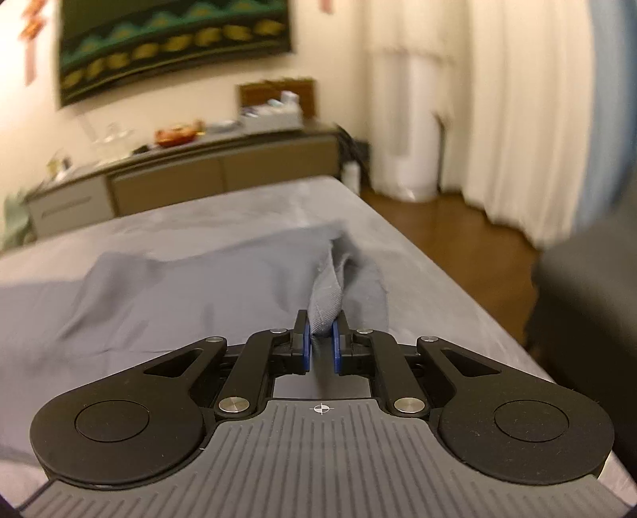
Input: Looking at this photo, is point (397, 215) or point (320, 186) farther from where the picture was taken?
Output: point (397, 215)
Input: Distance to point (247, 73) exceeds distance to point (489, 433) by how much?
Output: around 133.5 centimetres
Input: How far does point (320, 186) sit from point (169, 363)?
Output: around 51.8 centimetres
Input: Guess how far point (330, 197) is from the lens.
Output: around 51.1 centimetres
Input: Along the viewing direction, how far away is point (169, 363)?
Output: around 7.3 centimetres
